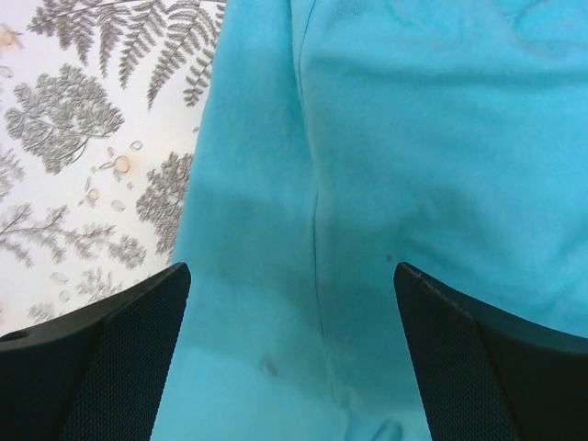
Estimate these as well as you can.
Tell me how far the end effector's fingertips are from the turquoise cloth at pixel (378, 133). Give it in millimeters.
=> about 70 mm
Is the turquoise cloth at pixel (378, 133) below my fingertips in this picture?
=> no
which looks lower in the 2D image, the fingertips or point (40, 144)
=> the fingertips
